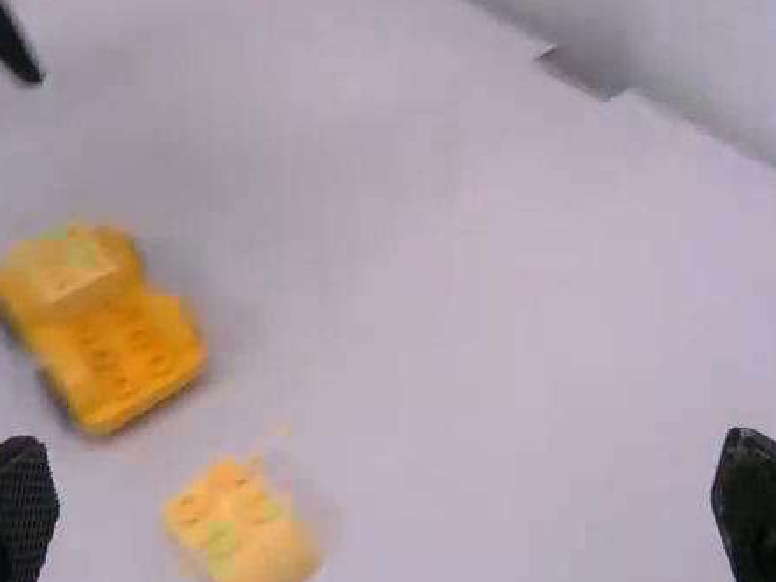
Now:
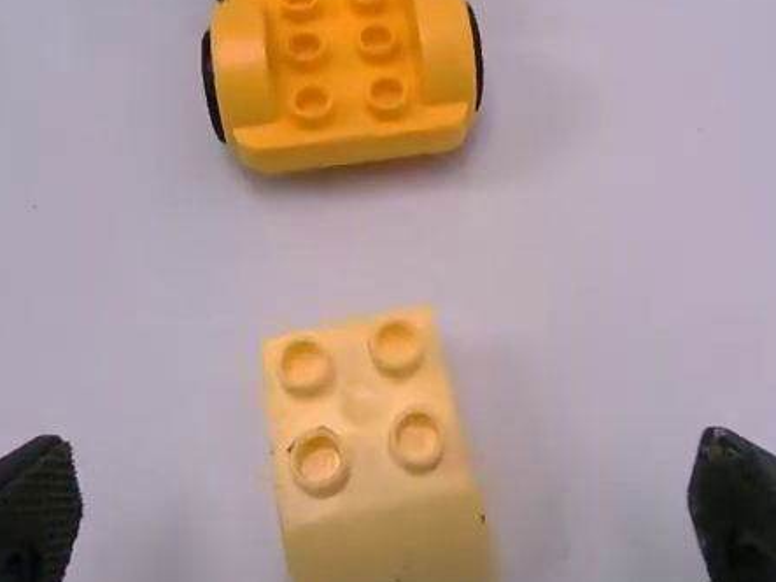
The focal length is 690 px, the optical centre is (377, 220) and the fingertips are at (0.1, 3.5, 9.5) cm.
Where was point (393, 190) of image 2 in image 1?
[177, 409]
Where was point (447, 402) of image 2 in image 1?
[266, 486]
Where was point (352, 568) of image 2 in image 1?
[257, 581]
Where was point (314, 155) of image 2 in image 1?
[134, 410]
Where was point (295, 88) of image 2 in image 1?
[110, 381]
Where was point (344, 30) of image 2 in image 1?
[117, 339]
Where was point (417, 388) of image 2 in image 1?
[250, 486]
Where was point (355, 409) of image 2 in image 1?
[225, 512]
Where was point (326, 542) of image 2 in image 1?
[241, 574]
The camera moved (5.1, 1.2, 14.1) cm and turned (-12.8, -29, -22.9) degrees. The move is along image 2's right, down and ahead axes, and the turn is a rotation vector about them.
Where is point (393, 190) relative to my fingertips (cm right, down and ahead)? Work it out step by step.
In image 1: (177, 409)
Lens distortion: small
With the camera's turn undone = (177, 409) rotated by (12.8, 29, 22.9) degrees = (502, 229)
Disparity in x = 502 - 393 = 109 px
Pixels from centre = 502 - 377 = 125 px
Depth = (focal length * move right - pixels from centre * move ahead) / disparity = (690 * 5.1 - 125 * 14.1) / 109 = (3519 - 1762.5) / 109 = 1756.5 / 109 = 16.1 cm
Right of the camera = (x - centre x) * depth / focal length = (393 - 377) * 16.1 / 690 = 0.4 cm
Down from the camera = (y - centre y) * depth / focal length = (190 - 220) * 16.1 / 690 = -0.7 cm
From the fingertips = (right, down, depth) - fingertips = (0.4, -0.7, 16.1) - (0.1, 3.5, 9.5) = (0.3, -4.2, 6.6) cm
Between the fingers? no
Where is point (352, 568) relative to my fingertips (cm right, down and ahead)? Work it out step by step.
In image 1: (257, 581)
Lens distortion: small
With the camera's turn undone = (257, 581) rotated by (12.8, 29, 22.9) degrees = (508, 403)
Disparity in y = 403 - 568 = -165 px
Pixels from centre = 403 - 220 = 183 px
Depth = (focal length * move down - pixels from centre * move ahead) / disparity = (690 * 1.2 - 183 * 14.1) / (-165) = (828 - 2580.3) / (-165) = -1752.3 / (-165) = 10.6 cm
Right of the camera = (x - centre x) * depth / focal length = (352 - 377) * 10.6 / 690 = -0.4 cm
Down from the camera = (y - centre y) * depth / focal length = (568 - 220) * 10.6 / 690 = 5.3 cm
From the fingertips = (right, down, depth) - fingertips = (-0.4, 5.3, 10.6) - (0.1, 3.5, 9.5) = (-0.5, 1.8, 1.1) cm
Between the fingers? no
